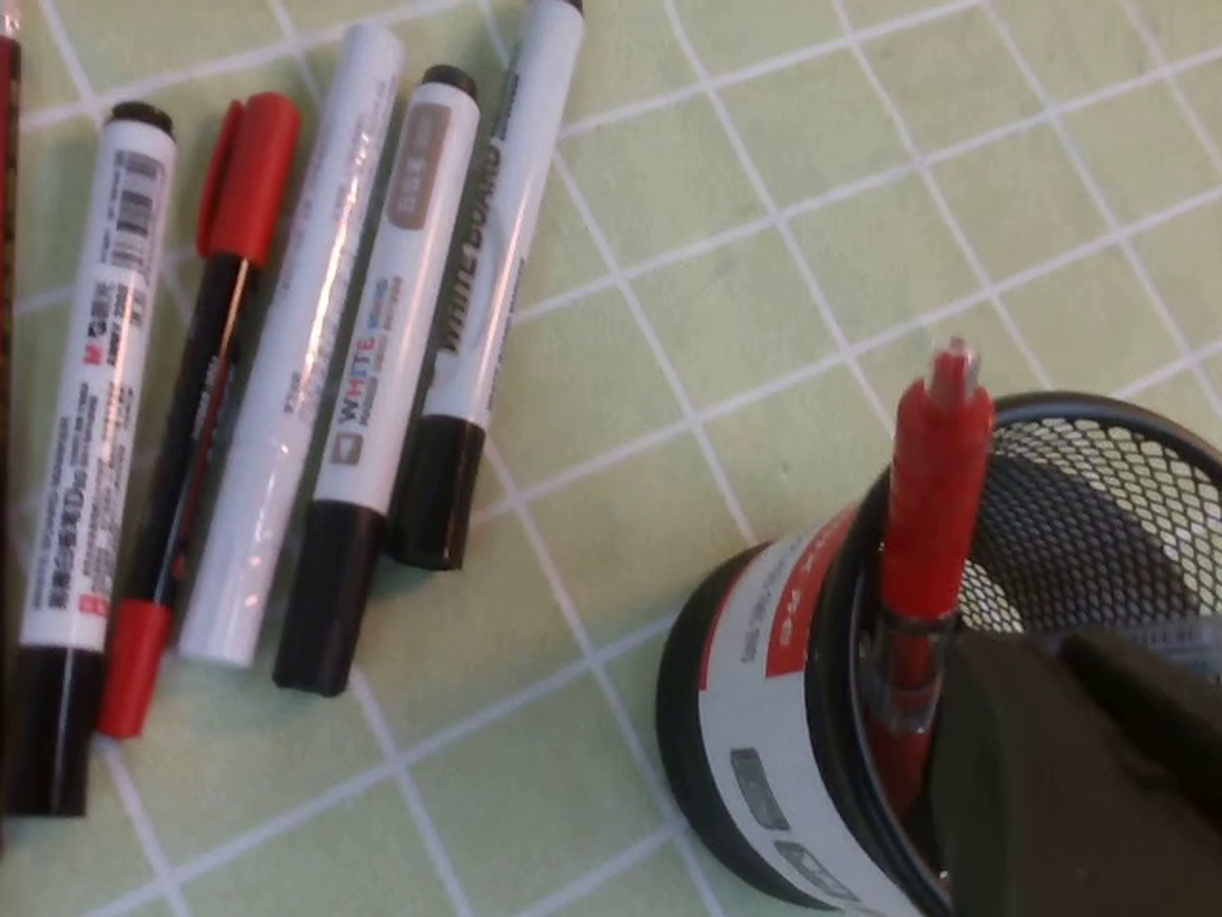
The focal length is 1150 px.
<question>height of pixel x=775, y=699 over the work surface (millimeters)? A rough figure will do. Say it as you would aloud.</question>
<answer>sixty-four millimetres</answer>
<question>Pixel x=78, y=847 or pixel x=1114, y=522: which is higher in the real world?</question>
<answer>pixel x=1114, y=522</answer>
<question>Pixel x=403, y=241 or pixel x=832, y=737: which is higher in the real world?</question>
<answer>pixel x=832, y=737</answer>
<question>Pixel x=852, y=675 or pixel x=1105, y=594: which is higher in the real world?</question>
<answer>pixel x=852, y=675</answer>
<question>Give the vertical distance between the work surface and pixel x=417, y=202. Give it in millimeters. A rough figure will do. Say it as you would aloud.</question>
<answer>fifteen millimetres</answer>
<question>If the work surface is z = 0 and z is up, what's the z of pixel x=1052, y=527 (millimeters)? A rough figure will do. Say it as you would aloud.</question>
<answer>fifty-nine millimetres</answer>
